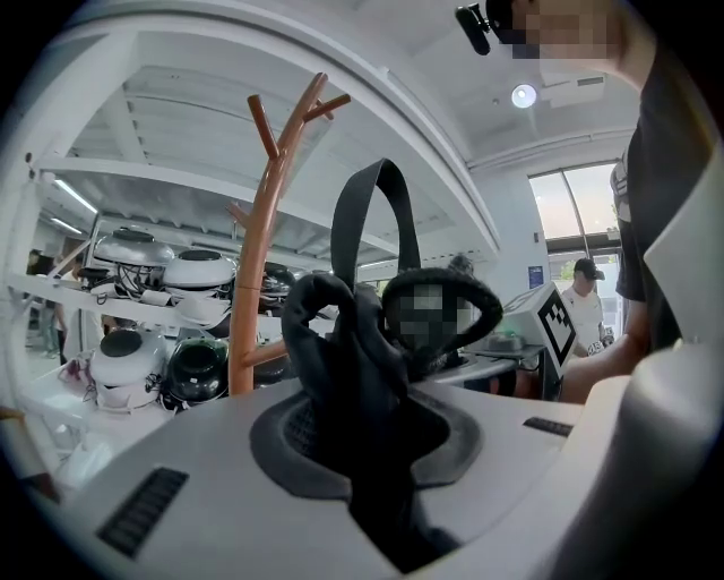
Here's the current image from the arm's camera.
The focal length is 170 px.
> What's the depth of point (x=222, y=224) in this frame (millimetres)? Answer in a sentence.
Point (x=222, y=224) has a depth from the camera of 751 mm.
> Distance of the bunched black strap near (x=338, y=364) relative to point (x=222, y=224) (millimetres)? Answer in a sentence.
The straight-line distance between point (x=222, y=224) and the bunched black strap near (x=338, y=364) is 1099 mm.
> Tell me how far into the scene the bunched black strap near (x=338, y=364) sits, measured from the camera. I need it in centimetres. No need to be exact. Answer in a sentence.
The z-distance from the camera to the bunched black strap near (x=338, y=364) is 8 cm.
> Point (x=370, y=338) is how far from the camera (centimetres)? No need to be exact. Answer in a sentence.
The range from the camera to point (x=370, y=338) is 8 cm.
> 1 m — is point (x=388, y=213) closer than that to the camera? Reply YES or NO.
NO
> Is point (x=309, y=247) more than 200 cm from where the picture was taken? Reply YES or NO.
NO
